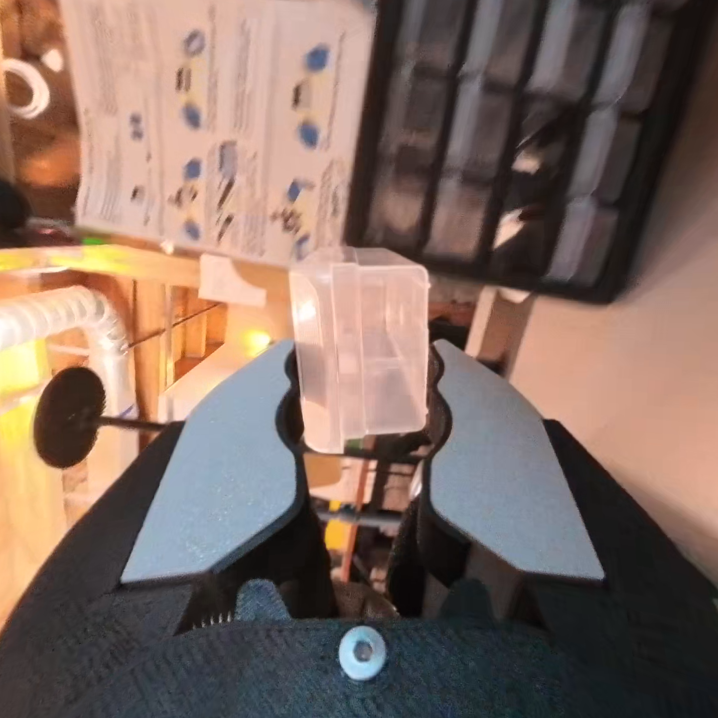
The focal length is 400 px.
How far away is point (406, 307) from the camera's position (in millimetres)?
113

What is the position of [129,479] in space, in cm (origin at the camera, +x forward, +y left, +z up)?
(7.7, 4.4, -2.3)

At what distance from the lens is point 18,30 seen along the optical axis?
2958 millimetres

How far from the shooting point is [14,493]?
328.3 centimetres

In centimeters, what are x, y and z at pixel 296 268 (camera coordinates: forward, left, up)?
(11.5, 1.7, 2.5)

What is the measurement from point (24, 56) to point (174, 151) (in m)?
3.79

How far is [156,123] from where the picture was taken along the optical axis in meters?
0.52

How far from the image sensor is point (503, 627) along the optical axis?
50 millimetres

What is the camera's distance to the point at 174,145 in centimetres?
52.5

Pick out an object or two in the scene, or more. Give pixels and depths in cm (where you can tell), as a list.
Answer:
- black cabinet [532, 91]: 27.7 cm
- small clear plastic drawer [360, 341]
- white instruction sheet [219, 112]: 49.7 cm

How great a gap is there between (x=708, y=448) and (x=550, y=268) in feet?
0.49

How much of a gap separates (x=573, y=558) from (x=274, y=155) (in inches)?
20.78

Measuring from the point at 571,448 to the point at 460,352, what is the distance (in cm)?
4.2

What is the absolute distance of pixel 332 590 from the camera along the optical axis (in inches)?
9.59

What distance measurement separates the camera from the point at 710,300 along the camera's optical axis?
0.750 feet
